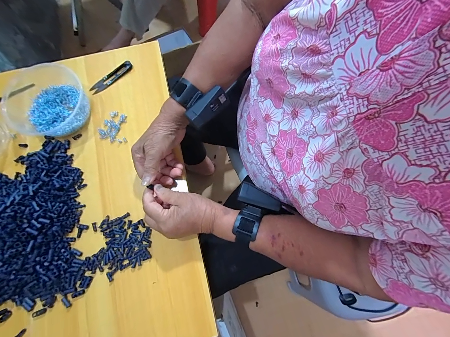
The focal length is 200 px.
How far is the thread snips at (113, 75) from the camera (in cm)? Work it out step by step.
Edges: (92, 93), (132, 64)
Physical size ≈ 10.6 cm
Size in the image = √((132 − 92)² + (93 − 64)²) = 49 px
Depth = focal length × physical size / size in the image = 200 × 10.6 / 49 = 43.3 cm
